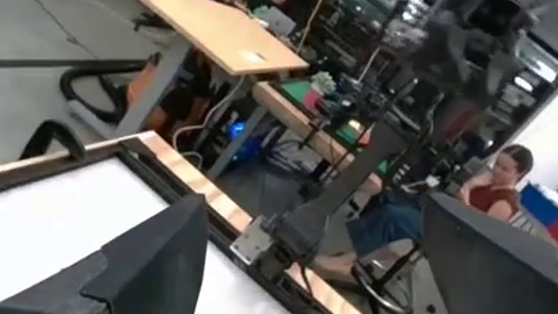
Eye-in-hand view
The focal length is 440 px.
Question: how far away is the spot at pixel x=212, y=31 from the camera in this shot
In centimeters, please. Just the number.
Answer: 263.2

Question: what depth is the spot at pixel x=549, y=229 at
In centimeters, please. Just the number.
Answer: 346.9

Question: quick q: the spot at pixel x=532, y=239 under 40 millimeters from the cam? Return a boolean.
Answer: false

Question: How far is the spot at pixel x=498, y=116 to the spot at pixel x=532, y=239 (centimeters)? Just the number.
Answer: 51.1

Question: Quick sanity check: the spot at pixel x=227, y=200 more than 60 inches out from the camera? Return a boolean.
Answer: false

